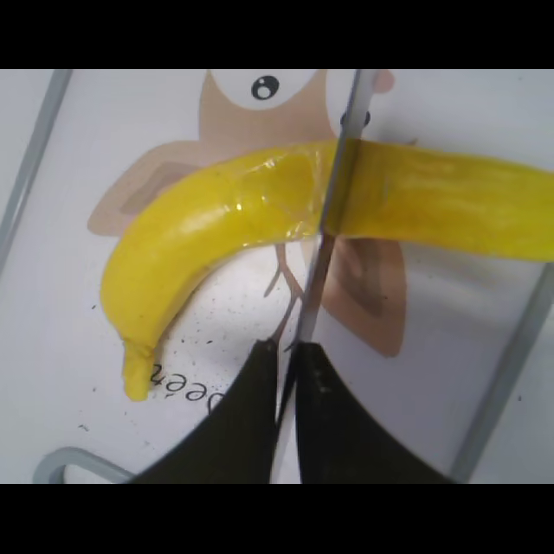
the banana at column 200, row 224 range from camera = 14 centimetres
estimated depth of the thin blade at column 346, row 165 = 14 centimetres
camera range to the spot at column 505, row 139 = 16 centimetres
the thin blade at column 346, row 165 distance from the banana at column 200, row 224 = 5 centimetres
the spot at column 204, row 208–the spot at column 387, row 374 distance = 10 centimetres
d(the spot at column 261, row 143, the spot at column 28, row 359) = 14 centimetres
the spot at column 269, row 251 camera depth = 17 centimetres
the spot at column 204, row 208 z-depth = 14 centimetres
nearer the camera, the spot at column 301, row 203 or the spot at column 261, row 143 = The spot at column 301, row 203
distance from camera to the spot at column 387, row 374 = 17 centimetres
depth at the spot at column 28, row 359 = 19 centimetres
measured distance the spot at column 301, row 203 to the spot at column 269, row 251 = 4 centimetres
